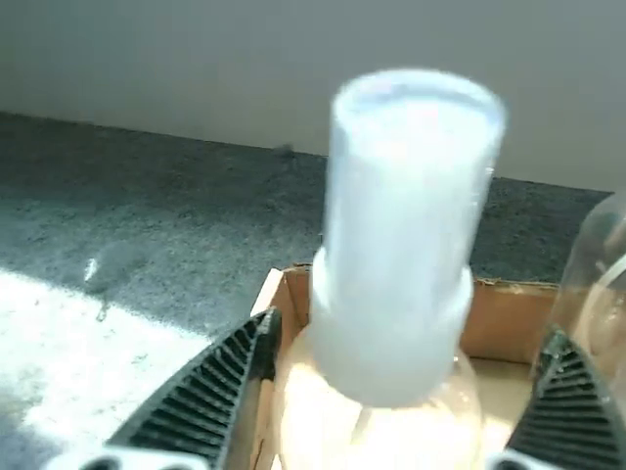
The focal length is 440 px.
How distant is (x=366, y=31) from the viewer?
28.6 cm

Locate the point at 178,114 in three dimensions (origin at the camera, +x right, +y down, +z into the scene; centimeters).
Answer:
(-12.9, -10.8, 39.3)

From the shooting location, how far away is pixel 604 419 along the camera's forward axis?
81mm

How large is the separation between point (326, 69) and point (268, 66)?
0.048 m

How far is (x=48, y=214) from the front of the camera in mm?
314

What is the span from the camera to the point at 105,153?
0.386 m

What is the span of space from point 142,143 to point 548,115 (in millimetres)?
325

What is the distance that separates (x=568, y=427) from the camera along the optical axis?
0.272 feet

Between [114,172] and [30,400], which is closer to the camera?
[30,400]

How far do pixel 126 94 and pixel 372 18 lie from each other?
24.0 centimetres

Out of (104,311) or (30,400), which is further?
(104,311)

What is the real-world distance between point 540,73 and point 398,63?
0.085 m

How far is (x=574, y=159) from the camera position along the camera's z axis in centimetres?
27.9

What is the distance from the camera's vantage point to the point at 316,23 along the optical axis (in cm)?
29.7

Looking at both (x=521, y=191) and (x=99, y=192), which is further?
(x=99, y=192)

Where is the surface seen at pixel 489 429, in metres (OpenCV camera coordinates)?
(0.061, 0.072, 0.164)

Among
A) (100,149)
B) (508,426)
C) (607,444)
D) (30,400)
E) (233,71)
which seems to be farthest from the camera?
(100,149)

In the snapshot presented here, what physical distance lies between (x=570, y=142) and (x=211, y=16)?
26.2 cm

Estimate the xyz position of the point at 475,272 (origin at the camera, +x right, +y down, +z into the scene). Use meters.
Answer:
(0.079, 0.019, 0.231)

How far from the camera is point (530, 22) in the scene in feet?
0.800

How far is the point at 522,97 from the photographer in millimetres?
270

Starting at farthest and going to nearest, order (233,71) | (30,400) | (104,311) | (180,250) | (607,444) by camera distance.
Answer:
(233,71)
(180,250)
(104,311)
(30,400)
(607,444)

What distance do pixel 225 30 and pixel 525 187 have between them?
9.52 inches
